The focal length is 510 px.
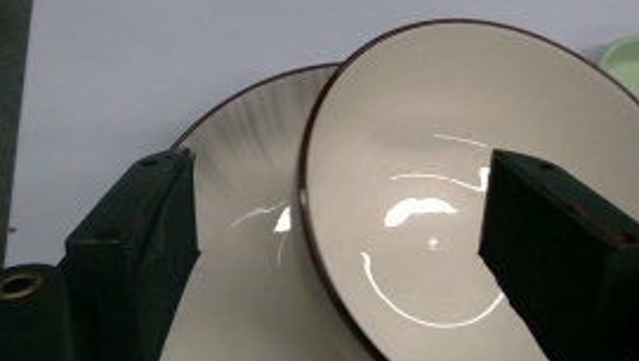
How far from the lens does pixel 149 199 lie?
0.263 feet

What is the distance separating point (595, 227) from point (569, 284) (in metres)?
0.010

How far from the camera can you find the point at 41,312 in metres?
0.062

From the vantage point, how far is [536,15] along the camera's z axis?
386 mm

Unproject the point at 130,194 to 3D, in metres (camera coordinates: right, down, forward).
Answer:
(-0.031, 0.002, 0.082)

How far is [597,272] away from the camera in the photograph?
0.076 meters

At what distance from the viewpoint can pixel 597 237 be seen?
7.6 centimetres

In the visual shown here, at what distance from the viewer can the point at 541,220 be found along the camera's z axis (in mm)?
89

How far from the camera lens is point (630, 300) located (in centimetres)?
7.6

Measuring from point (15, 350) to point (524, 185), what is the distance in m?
0.082

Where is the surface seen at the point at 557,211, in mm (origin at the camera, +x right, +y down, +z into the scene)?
(38, 5, 85)

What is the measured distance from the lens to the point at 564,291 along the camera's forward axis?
0.275 ft
